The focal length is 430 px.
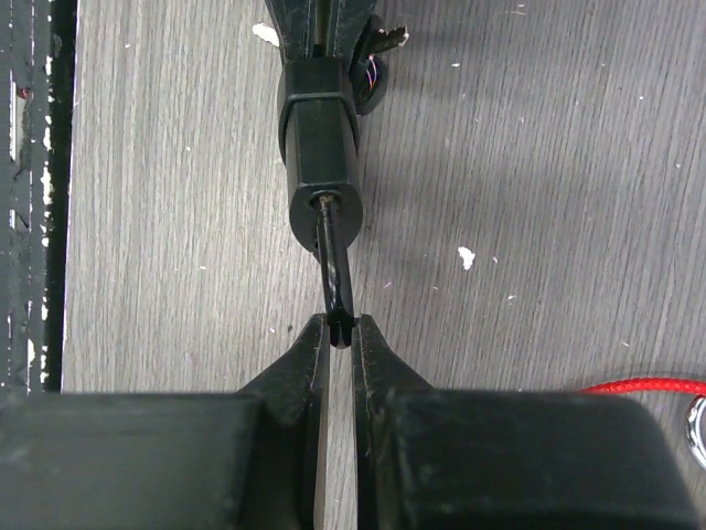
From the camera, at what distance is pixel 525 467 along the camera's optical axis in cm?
3.1

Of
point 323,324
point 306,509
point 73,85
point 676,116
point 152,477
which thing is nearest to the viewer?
point 152,477

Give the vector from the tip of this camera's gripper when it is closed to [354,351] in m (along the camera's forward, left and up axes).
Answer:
(-0.043, -0.004, -0.002)

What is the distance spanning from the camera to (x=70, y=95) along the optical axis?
203 mm

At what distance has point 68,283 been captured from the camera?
21.3 cm

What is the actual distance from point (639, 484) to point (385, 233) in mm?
170

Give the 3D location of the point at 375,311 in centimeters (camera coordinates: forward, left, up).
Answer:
(20.2, -1.3, -1.9)

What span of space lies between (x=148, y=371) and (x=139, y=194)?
0.087 metres

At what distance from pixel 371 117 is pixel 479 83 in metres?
0.048

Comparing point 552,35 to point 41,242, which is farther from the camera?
point 41,242

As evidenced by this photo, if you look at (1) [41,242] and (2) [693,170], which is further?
(1) [41,242]

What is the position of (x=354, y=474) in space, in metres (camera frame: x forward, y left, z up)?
(0.213, -0.004, -0.101)

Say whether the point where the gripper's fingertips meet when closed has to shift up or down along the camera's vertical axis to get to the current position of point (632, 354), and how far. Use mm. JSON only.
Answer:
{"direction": "down", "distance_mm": 21}

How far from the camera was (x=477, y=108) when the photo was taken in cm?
18.7

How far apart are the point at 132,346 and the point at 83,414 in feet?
0.662

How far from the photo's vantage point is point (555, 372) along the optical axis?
198 mm

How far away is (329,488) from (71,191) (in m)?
0.192

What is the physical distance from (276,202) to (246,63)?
0.206 ft

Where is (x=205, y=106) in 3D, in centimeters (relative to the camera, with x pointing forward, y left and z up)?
(19.6, 6.4, 7.4)

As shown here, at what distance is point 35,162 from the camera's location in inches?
8.12

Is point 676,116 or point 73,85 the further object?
point 73,85

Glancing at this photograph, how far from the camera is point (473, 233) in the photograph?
7.63 inches

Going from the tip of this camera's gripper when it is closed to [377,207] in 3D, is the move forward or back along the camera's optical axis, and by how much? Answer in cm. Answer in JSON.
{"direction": "forward", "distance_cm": 4.6}

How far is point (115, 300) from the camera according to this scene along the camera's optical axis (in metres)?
0.212

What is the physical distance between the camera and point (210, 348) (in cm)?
21.1

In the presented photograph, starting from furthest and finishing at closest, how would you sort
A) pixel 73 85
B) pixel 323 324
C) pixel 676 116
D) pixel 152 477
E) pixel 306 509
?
pixel 73 85 > pixel 676 116 > pixel 323 324 > pixel 306 509 > pixel 152 477

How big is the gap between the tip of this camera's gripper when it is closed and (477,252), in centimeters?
8.0
